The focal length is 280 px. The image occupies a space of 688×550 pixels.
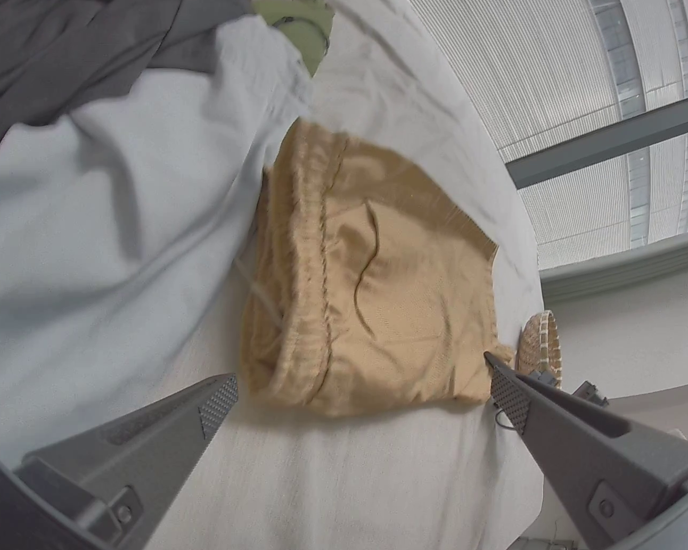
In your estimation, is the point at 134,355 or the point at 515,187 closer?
the point at 134,355

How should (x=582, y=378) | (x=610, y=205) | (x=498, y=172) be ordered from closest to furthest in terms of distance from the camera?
(x=498, y=172), (x=610, y=205), (x=582, y=378)

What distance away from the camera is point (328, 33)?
23.7 centimetres

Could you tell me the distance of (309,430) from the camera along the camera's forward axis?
7.05 inches

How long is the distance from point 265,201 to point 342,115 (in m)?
0.161

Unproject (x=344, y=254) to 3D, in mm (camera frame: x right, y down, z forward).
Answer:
(1, -14, 186)

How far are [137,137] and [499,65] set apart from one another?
1.338 metres

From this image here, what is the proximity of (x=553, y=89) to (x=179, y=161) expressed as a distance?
4.740ft

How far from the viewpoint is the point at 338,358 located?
0.140 m

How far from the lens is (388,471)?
0.228 m

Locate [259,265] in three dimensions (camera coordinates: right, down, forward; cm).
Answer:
(-4.9, -0.5, 15.7)

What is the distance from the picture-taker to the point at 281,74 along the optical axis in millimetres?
181

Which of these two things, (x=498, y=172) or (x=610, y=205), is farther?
(x=610, y=205)

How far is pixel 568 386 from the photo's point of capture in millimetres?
1452

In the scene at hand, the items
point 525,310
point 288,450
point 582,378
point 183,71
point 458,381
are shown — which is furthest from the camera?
point 582,378

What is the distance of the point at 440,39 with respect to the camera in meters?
0.835

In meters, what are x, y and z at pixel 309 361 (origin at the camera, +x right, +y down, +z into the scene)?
(-0.016, 0.041, 0.128)

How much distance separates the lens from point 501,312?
0.528 m

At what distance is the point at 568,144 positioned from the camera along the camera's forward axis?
1.017 m

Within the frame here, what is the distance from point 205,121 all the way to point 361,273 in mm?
143

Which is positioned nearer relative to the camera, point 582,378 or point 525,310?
point 525,310

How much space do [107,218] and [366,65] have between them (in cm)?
37.0

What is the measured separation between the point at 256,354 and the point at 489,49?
1.331 m
